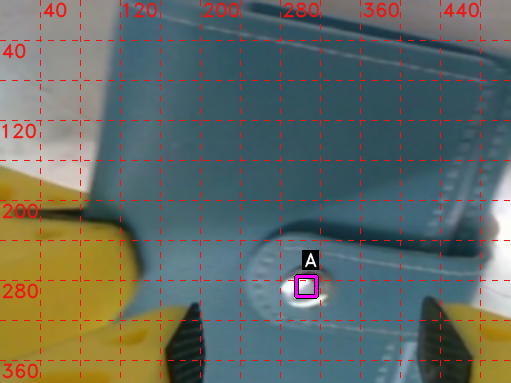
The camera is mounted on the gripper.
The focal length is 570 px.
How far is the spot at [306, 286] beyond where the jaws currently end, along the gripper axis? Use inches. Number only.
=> 0.7
